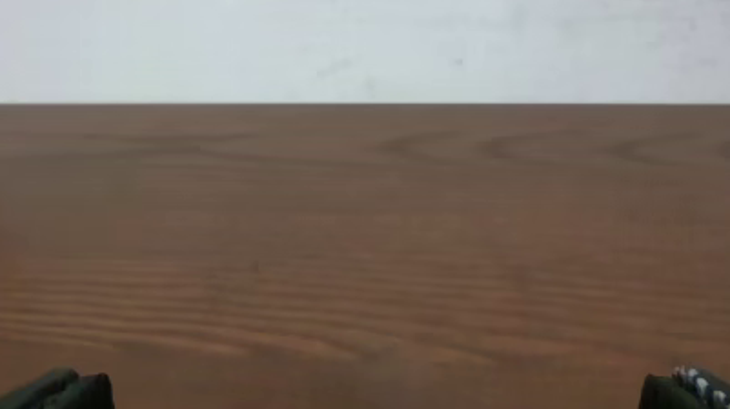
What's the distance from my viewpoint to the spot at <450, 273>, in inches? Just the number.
15.0
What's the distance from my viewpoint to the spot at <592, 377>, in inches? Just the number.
12.0
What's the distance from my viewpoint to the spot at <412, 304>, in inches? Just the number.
14.1
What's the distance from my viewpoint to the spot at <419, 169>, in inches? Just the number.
19.5
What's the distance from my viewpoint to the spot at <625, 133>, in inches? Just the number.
21.2
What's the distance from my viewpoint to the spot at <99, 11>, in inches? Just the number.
23.5
